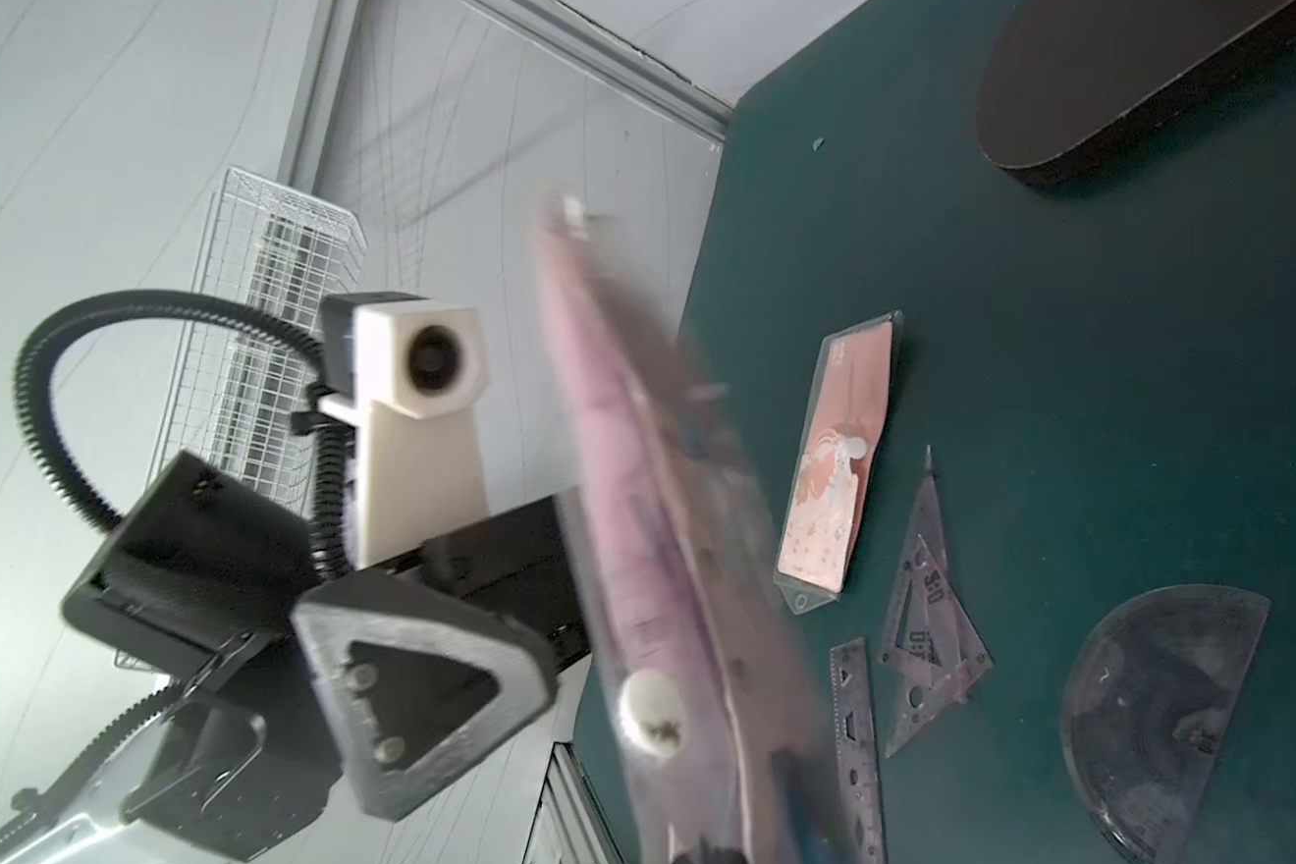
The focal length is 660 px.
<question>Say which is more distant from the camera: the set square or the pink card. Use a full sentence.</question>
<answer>Between the pink card and the set square, the one that lies farther from the camera is the pink card.</answer>
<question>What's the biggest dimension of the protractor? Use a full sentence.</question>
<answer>Measured along its longest side, the protractor is about 9.2 centimeters.</answer>
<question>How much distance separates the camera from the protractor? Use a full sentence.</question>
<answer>The z-distance from the camera to the protractor is 23.9 centimeters.</answer>
